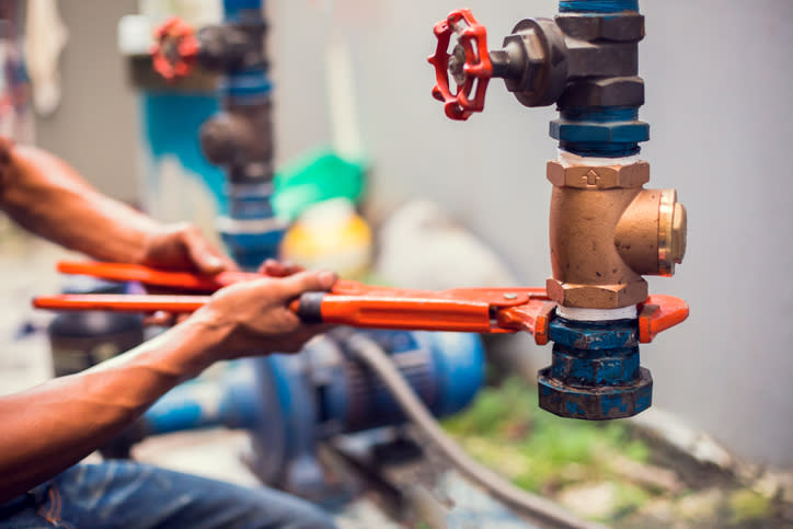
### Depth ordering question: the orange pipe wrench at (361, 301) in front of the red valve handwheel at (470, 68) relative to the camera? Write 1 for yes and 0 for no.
0

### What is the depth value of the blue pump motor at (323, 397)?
5.1 feet

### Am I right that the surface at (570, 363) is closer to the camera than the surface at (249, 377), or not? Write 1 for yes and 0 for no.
1

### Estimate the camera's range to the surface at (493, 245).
6.6 feet

